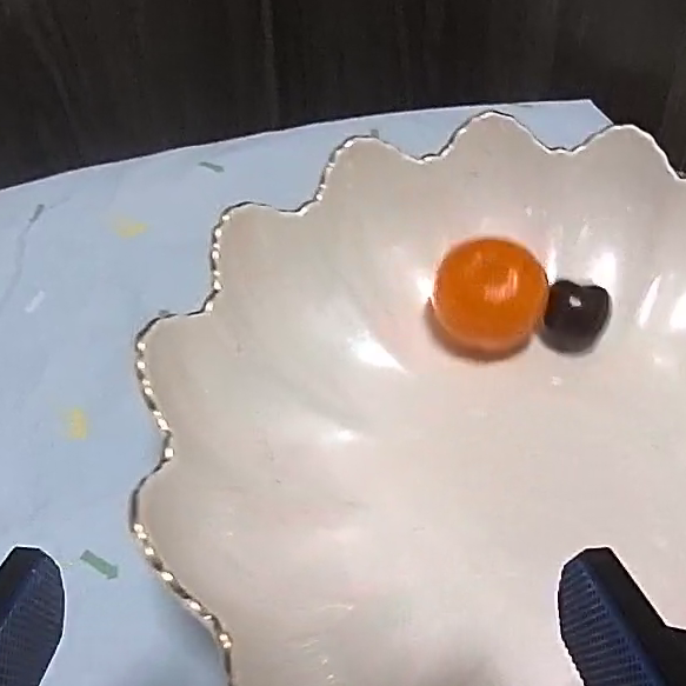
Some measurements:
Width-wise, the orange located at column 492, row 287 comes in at 4.3 centimetres.
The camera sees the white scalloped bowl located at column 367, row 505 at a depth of 24.5 centimetres.
